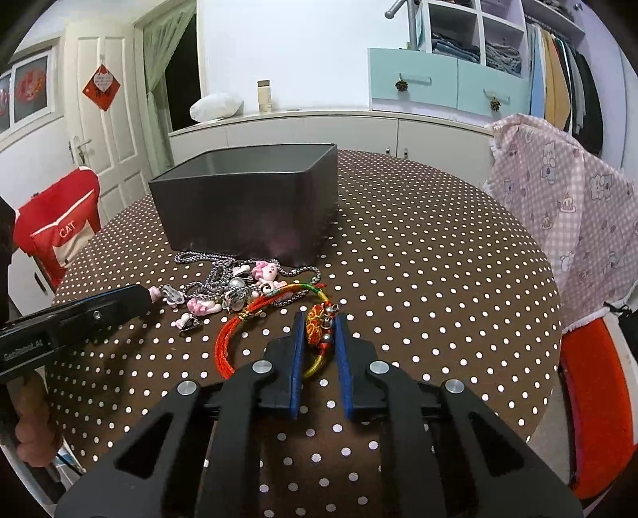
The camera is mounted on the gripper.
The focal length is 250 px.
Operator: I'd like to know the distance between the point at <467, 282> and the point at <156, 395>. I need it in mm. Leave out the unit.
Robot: 201
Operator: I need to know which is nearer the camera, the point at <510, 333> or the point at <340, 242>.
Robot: point at <510, 333>
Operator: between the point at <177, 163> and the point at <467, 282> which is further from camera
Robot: point at <177, 163>
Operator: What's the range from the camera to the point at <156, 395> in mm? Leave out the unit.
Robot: 91
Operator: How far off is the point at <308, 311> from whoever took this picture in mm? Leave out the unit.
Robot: 138
